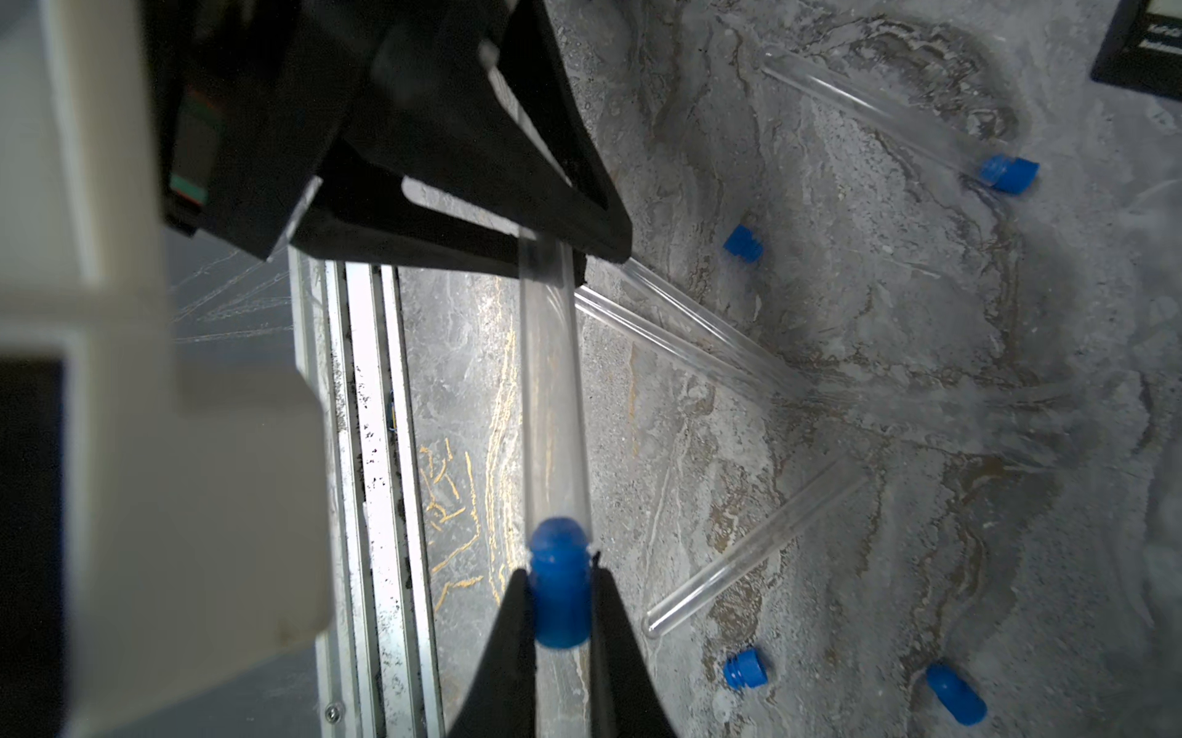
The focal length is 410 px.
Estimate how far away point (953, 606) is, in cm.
22.1
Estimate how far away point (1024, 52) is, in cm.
23.9
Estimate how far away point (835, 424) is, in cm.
23.9
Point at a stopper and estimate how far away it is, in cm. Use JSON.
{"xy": [562, 606], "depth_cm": 8.6}
